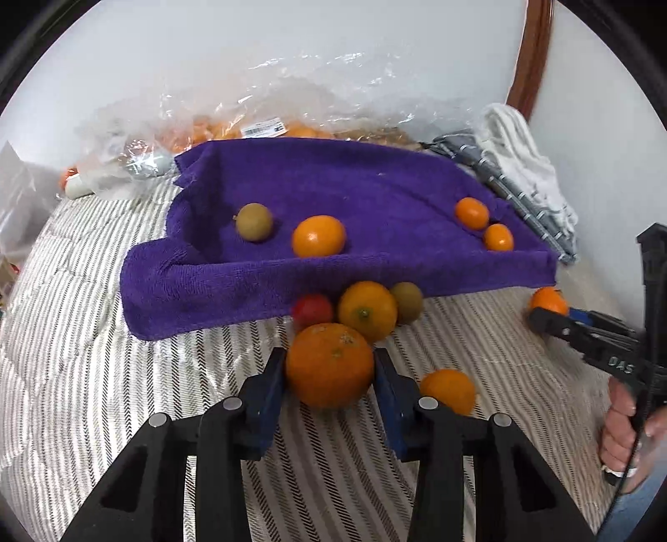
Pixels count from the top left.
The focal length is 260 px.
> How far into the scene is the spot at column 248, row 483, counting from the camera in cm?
8.5
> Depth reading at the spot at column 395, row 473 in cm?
9.6
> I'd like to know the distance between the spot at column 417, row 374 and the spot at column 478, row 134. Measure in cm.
50.8
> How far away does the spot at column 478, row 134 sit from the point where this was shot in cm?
38.6
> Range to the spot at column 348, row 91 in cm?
30.8
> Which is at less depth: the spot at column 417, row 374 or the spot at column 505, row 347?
spot at column 417, row 374
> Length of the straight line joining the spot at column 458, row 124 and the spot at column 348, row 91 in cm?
21.5
